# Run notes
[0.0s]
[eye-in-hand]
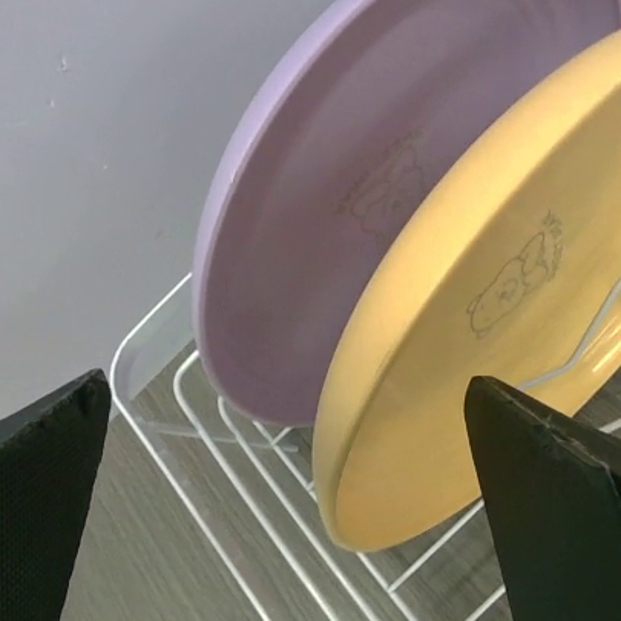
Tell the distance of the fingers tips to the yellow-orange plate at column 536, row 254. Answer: 97 mm.
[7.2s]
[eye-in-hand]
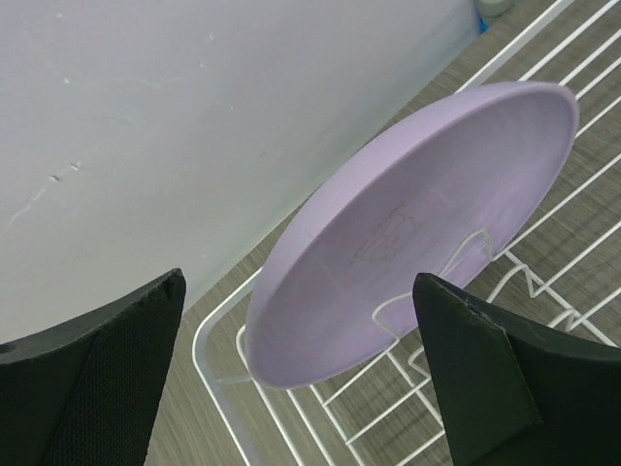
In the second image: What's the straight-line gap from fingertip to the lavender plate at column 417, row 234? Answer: 87 mm.
